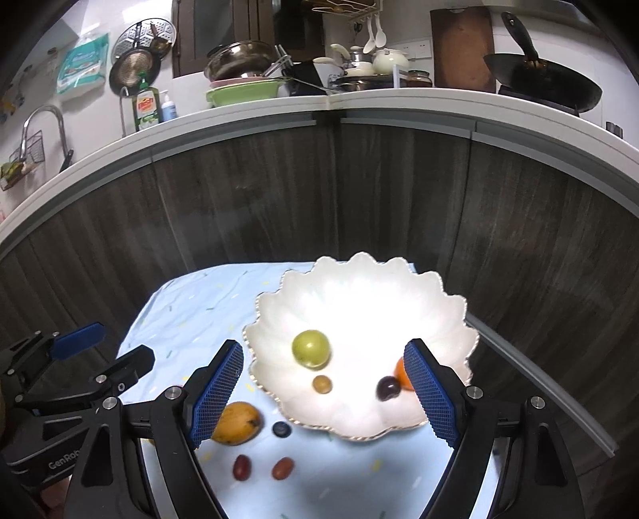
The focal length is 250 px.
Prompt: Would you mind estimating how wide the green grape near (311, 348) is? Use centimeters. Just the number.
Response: 4.6

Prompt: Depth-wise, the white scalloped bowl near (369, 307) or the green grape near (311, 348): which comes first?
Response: green grape

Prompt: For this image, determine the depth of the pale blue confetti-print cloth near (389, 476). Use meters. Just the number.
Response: 0.184

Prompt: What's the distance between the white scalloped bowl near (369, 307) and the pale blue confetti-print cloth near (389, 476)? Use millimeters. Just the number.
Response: 252

